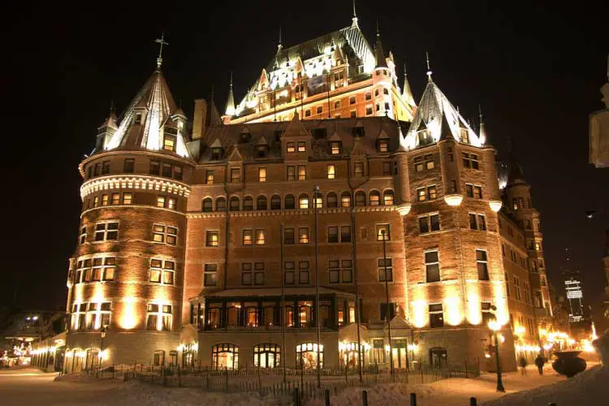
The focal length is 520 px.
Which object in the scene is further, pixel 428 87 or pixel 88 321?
pixel 428 87

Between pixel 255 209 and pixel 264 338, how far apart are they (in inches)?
600

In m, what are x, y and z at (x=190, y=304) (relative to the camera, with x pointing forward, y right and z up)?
(55.25, -12.17, -10.78)

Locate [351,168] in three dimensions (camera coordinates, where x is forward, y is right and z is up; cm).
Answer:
(5841, 526, 389)

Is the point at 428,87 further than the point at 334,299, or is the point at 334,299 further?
the point at 428,87

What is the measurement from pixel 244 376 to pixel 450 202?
28036mm

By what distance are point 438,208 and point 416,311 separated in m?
10.8

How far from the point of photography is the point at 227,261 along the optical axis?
56312mm

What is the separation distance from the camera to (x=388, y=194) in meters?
57.2

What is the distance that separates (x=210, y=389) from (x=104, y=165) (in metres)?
34.0

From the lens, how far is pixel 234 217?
190 feet

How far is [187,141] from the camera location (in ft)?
210

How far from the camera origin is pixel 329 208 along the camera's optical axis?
57.0 metres

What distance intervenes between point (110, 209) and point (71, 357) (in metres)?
15.3

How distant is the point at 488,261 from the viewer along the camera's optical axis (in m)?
52.2

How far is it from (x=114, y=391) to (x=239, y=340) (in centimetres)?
1754

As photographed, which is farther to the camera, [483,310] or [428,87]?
[428,87]

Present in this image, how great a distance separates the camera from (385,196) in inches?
2248

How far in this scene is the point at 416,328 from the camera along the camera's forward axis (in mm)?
51812

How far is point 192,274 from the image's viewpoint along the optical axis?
56.5m

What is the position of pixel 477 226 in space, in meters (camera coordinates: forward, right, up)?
(53.16, 17.79, -2.46)
